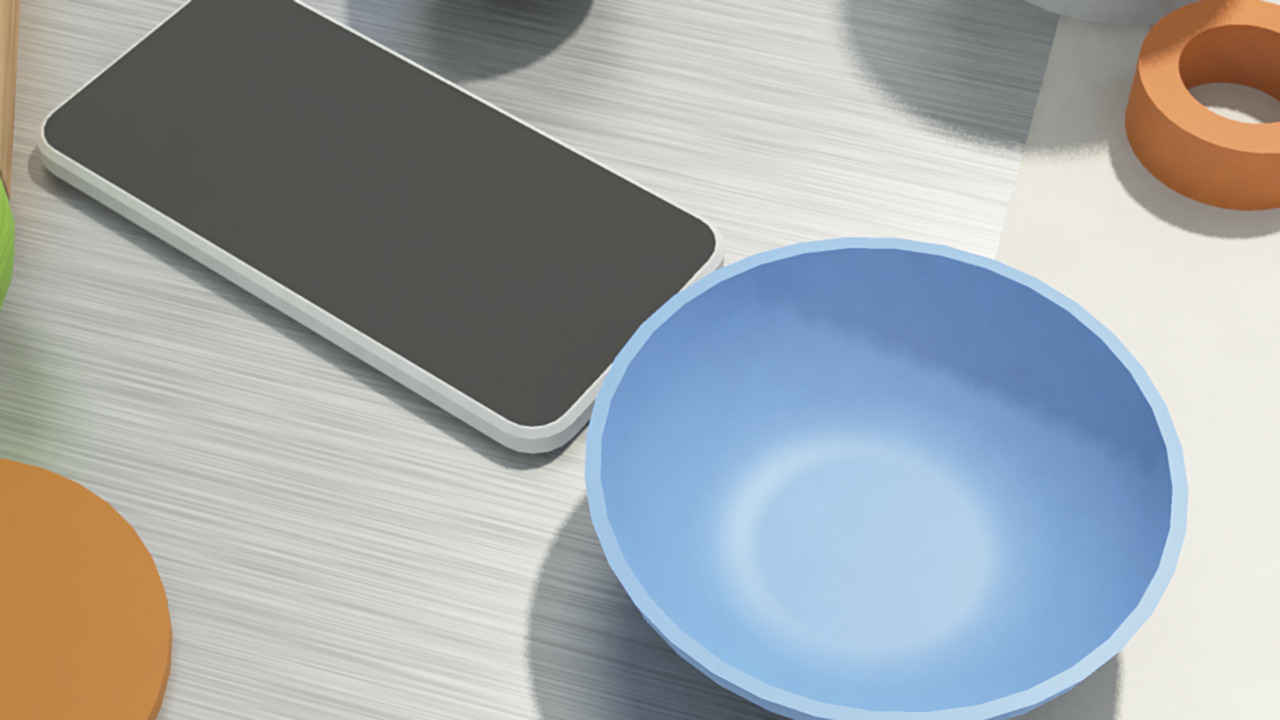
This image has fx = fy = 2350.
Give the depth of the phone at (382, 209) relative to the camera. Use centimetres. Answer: about 51.9 cm
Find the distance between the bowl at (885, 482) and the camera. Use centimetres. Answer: about 47.9 cm
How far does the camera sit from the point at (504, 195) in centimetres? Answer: about 52.2 cm
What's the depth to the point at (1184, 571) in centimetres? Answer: about 47.2 cm
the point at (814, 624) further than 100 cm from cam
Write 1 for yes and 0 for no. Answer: 0
